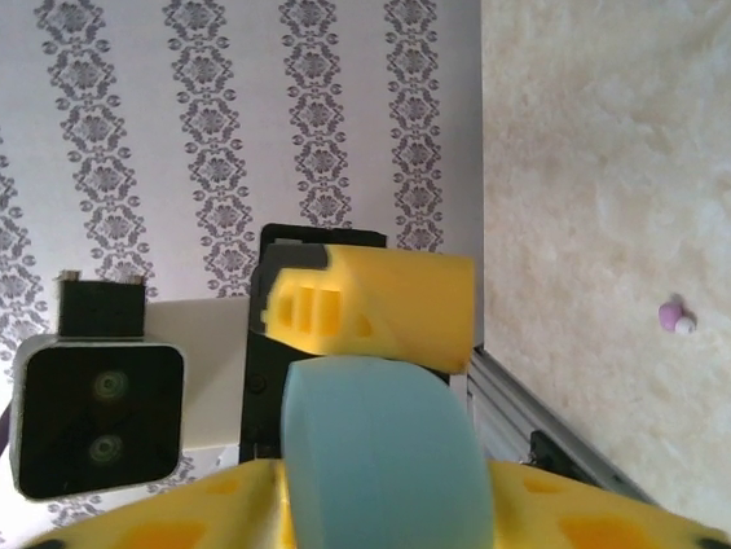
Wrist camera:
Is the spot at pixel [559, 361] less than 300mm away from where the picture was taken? No
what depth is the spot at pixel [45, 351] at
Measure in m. It's roughly 0.131m from the lens.
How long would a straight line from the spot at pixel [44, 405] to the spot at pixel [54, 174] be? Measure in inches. About 23.7in, straight-line.
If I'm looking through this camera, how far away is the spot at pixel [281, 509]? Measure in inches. Approximately 3.4in.
